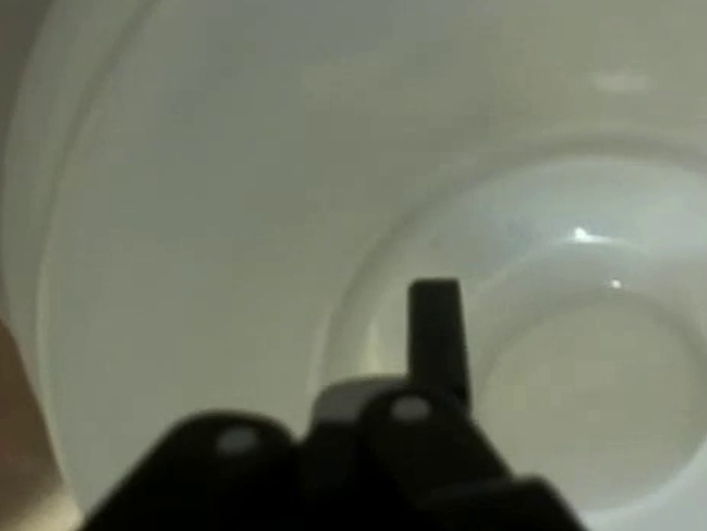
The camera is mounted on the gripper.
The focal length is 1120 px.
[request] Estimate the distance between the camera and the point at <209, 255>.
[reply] 7.0 in
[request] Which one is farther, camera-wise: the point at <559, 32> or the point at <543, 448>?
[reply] the point at <543, 448>
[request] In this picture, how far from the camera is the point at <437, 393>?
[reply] 5.1 in
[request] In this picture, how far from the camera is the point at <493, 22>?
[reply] 6.4 in
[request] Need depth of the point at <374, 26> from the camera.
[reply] 6.4 in
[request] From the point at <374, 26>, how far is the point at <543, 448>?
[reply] 3.0 in
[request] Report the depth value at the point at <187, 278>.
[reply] 7.0 in
